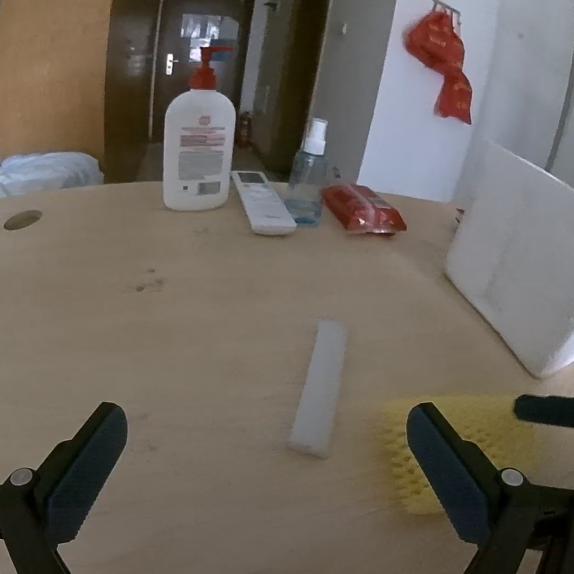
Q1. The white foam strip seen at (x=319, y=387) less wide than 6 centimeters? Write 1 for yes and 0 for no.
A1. 1

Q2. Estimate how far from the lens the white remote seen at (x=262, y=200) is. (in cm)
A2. Approx. 39 centimeters

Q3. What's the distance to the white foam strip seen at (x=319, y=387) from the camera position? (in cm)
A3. Approx. 20 centimeters

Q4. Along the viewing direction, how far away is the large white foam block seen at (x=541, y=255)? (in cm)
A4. Approx. 22 centimeters

